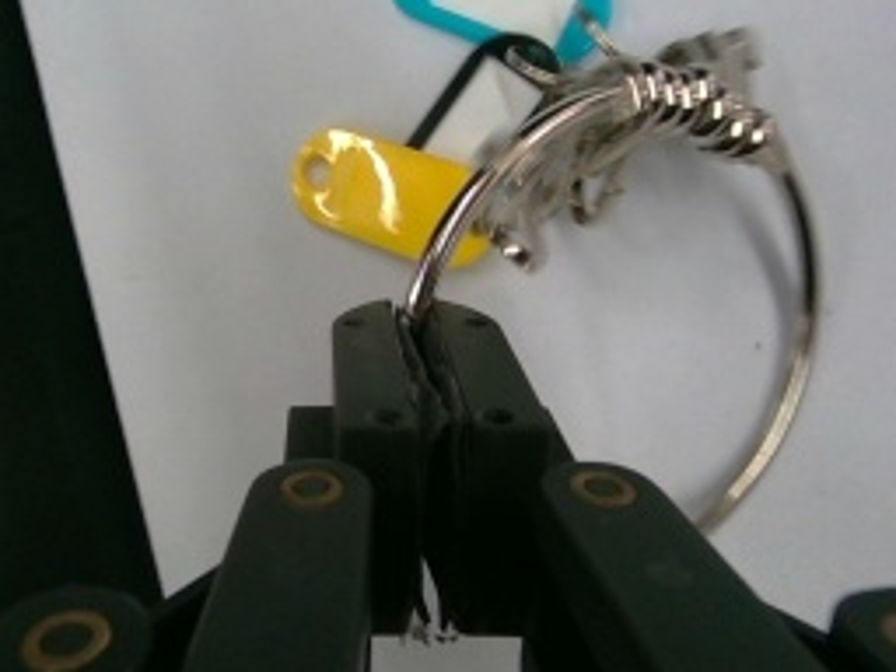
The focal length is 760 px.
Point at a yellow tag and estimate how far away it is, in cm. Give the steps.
Pixel: (376, 190)
Endpoints: (358, 240), (391, 144)
Size in pixels = √((391 − 358)² + (240 − 144)²) = 102 px
True size ≈ 2.1 cm
Distance from the camera = focal length × true size ÷ size in pixels = 760 × 2.1 ÷ 102 = 15.6 cm
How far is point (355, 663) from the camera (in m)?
0.053
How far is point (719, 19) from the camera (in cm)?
14.7
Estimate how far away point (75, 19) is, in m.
0.191
